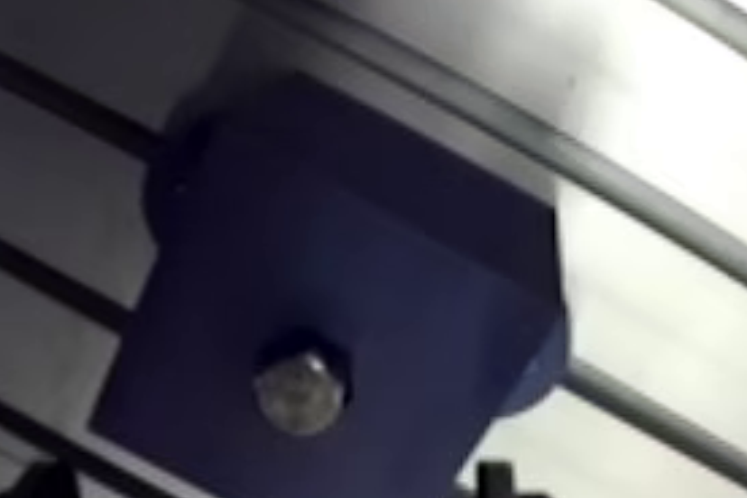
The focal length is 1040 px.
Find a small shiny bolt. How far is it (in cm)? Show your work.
Position in the image: (301, 391)
Edge pixels: (280, 358), (324, 432)
Size in the image = sqrt((324 - 280)^2 + (432 - 358)^2) = 86 px
True size ≈ 1.7 cm
Depth = focal length * true size / size in the image = 1040 * 1.7 / 86 = 20.6 cm
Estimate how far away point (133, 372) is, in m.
0.206
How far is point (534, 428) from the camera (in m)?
0.285
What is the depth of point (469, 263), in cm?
19.4
